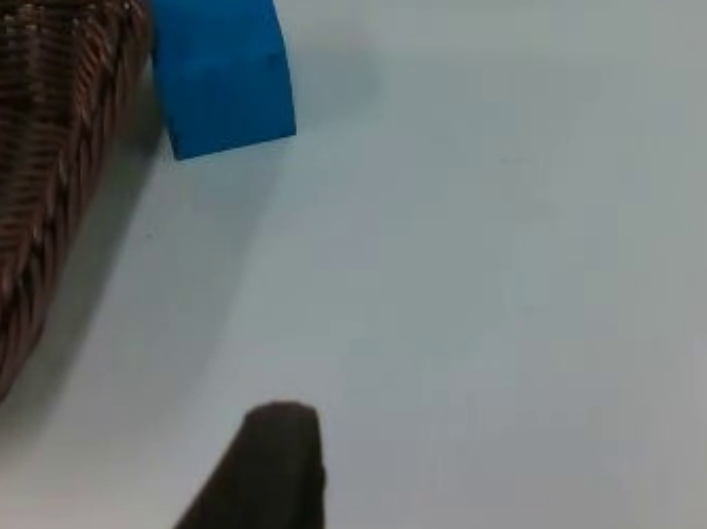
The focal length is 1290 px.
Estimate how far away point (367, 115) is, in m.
0.512
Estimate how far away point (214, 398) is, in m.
0.433
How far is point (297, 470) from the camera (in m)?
0.098
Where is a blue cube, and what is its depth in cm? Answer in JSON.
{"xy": [223, 79], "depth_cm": 47.3}
